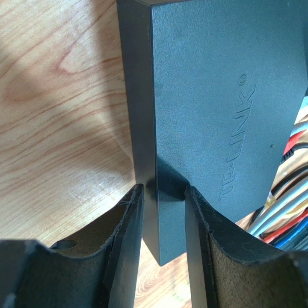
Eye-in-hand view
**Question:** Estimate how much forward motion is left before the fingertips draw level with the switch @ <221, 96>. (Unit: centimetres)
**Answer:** 1.8 centimeters

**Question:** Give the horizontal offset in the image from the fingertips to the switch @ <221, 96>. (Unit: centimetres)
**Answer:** 2.5 centimeters right

